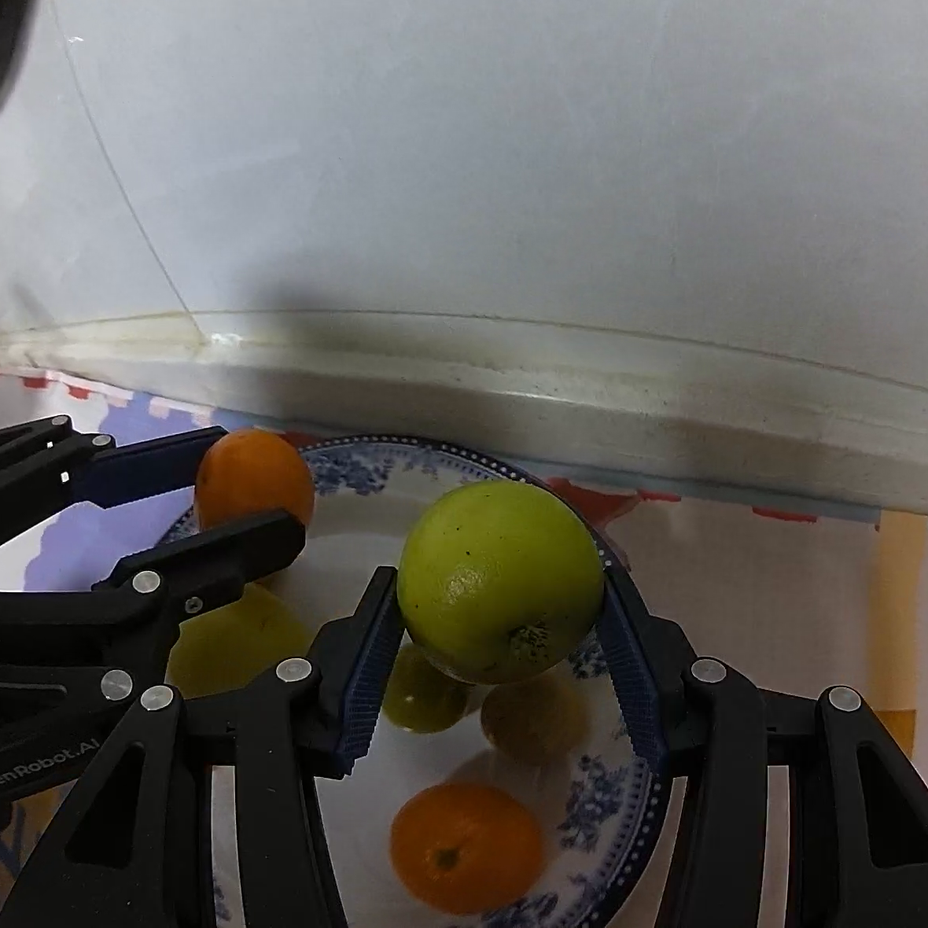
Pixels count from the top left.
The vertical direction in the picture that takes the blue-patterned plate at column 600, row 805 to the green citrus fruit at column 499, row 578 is up.
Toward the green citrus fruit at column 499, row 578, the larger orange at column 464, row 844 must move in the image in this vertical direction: up.
